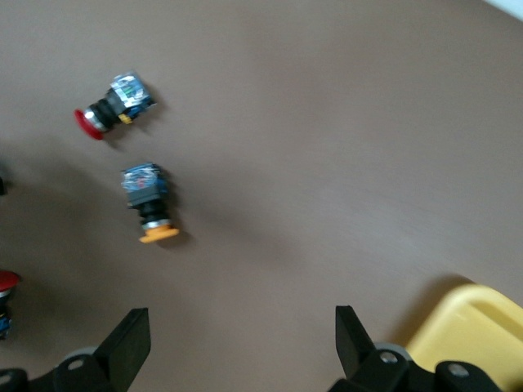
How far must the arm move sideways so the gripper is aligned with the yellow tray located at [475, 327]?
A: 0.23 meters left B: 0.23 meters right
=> B
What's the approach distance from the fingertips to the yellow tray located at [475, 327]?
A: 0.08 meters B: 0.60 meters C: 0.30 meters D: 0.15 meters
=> D
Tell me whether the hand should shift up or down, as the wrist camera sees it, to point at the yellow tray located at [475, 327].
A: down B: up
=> A
